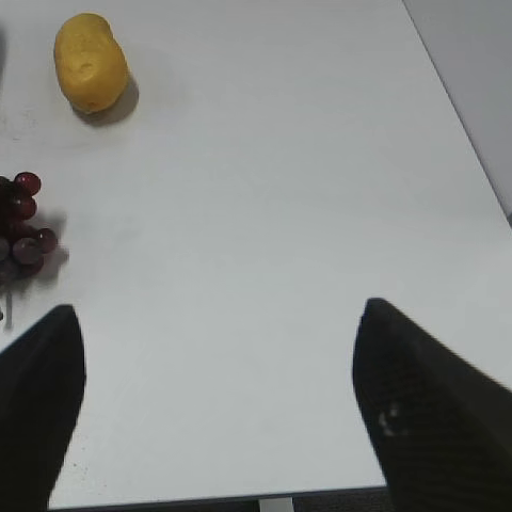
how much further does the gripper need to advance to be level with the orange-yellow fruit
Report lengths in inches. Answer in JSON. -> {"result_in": 13.6}
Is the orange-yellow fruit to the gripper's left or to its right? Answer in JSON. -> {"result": "left"}
